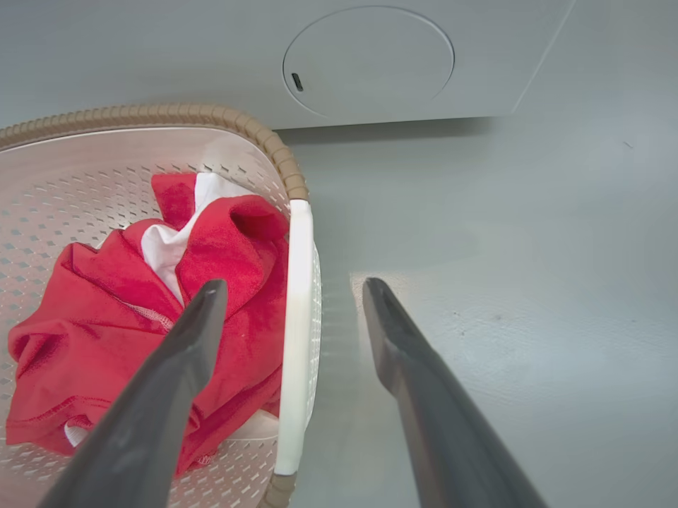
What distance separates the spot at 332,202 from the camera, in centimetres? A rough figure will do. 31 centimetres.
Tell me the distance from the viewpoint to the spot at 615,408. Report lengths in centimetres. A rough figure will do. 24 centimetres.
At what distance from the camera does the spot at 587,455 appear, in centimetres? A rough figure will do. 23 centimetres.
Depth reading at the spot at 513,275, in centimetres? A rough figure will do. 27 centimetres.
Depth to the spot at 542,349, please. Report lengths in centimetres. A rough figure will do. 26 centimetres.
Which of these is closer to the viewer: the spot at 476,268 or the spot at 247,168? The spot at 247,168.
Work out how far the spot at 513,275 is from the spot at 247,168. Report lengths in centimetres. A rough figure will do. 21 centimetres.
